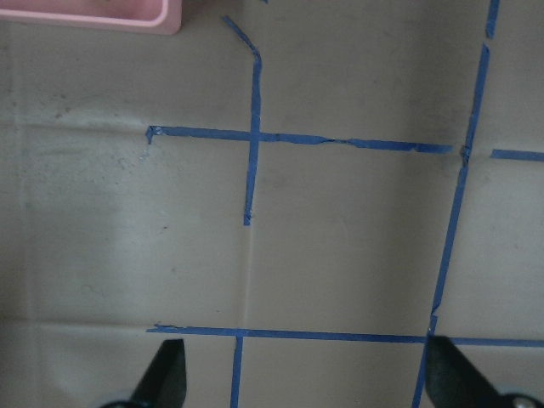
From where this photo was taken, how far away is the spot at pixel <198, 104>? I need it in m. 0.419
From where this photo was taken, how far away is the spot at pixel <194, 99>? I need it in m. 0.418
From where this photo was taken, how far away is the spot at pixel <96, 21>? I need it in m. 0.301
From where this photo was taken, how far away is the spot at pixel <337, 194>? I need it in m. 0.450
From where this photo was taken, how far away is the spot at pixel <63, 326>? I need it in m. 0.478
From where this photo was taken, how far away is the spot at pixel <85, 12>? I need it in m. 0.390
